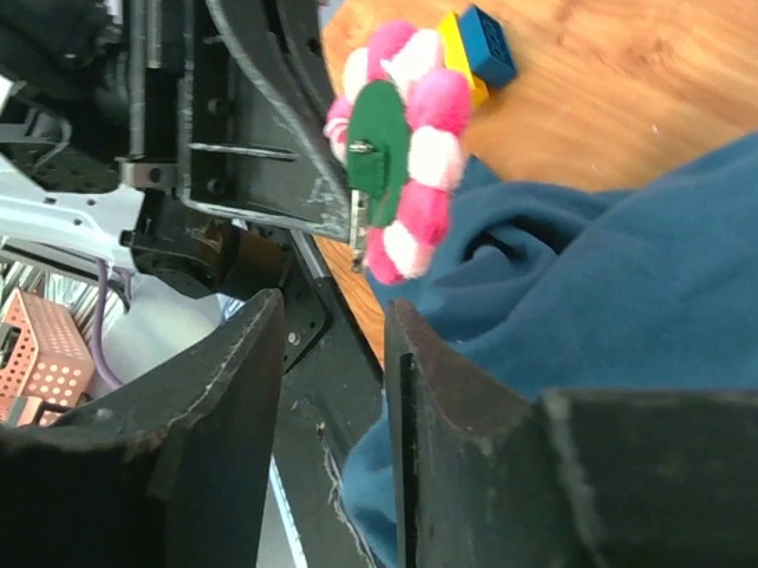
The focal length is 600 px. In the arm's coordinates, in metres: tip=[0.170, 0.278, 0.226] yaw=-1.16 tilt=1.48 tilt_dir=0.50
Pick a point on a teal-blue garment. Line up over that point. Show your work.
Teal-blue garment: at (747, 276)
Where the gripper would land: (671, 444)
Offset right in the picture ≈ 0.068 m
Offset up in the picture ≈ 0.028 m
Picture right, in the arm's axes = (cos(yaw), sin(yaw)) = (cos(-1.16), sin(-1.16)) = (0.399, -0.917)
Picture up, in the arm's axes = (-sin(yaw), cos(yaw)) = (0.917, 0.399)
Move = offset right · picture right + offset up · picture up = 0.068 · (0.399, -0.917) + 0.028 · (0.917, 0.399) = (0.053, -0.051) m
Target = tip + move = (0.170, 0.278) + (0.053, -0.051) = (0.223, 0.227) m
Length of the move = √(0.053² + (-0.051)²) = 0.074 m
Lined up to begin with (within 0.02 m)? 0.074 ≥ 0.02, so no
